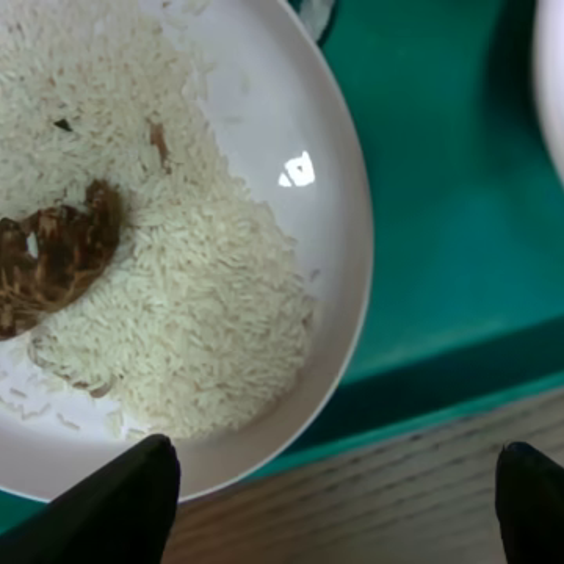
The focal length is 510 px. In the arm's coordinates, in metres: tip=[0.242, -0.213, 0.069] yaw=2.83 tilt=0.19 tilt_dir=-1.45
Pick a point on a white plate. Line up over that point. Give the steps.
White plate: at (292, 146)
Where the gripper would land: (353, 346)
Offset right in the picture ~ -0.019 m
Offset up in the picture ~ 0.056 m
Picture right, in the arm's axes = (cos(yaw), sin(yaw)) = (cos(2.83), sin(2.83)) = (-0.952, 0.307)
Picture up, in the arm's axes = (-sin(yaw), cos(yaw)) = (-0.307, -0.952)
Move = offset right * picture right + offset up * picture up = -0.019 * (-0.952, 0.307) + 0.056 * (-0.307, -0.952) = (0.001, -0.059) m
Goal = tip + move = (0.242, -0.213) + (0.001, -0.059) = (0.243, -0.272) m
Length of the move = sqrt(0.001**2 + (-0.059)**2) = 0.059 m
Lined up before the move (within 0.02 m)? 0.059 >= 0.02, so no
